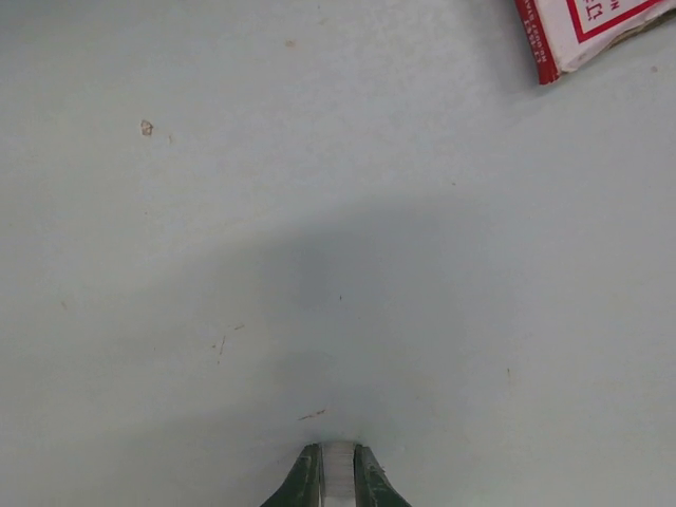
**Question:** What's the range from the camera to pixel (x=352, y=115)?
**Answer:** 10.9 cm

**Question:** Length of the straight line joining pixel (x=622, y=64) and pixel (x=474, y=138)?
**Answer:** 3.6 cm

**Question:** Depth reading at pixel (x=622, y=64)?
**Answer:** 9.5 cm

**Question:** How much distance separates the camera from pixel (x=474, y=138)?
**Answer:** 10.8 cm

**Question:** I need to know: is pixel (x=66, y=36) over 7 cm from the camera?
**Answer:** Yep

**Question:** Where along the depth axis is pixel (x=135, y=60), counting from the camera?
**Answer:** 10.8 cm

